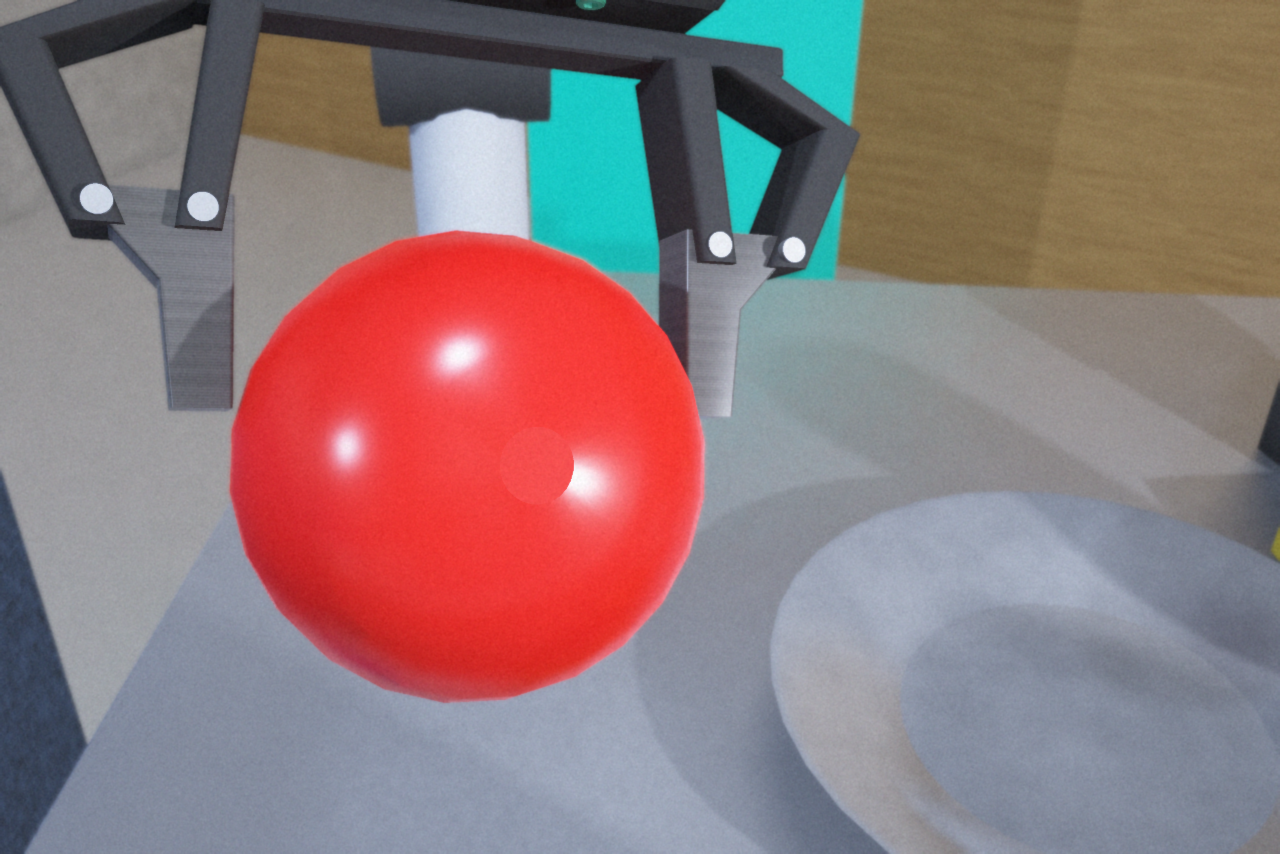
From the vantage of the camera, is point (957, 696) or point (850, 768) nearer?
point (850, 768)

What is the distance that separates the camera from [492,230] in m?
0.578

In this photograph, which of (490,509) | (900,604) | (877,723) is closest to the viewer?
(490,509)

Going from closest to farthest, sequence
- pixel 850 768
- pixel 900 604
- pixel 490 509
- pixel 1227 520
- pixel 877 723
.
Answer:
1. pixel 490 509
2. pixel 850 768
3. pixel 877 723
4. pixel 900 604
5. pixel 1227 520

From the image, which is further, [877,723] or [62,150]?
[877,723]

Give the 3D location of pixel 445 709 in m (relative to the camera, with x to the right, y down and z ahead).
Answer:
(-0.067, 0.097, 0.434)

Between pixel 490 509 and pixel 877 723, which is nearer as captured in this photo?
pixel 490 509

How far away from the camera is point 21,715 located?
2.932ft

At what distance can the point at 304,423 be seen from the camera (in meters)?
0.181

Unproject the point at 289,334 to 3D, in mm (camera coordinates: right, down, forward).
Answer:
(-53, -14, 192)

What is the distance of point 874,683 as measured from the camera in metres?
0.436

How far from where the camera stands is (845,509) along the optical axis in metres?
0.536

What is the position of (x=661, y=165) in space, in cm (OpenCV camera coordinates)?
(0.4, -4.9, 23.6)

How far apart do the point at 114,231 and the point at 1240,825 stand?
1.197 feet

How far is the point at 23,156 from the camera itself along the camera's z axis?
309.2cm

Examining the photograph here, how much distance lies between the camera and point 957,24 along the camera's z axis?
8.413ft

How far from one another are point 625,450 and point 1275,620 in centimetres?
35.9

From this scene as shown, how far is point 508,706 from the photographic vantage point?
43.6cm

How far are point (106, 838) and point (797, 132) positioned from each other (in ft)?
0.993

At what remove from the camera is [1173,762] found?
41.2 cm

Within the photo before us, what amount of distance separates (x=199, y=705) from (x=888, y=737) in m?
0.234

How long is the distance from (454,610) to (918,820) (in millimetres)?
244
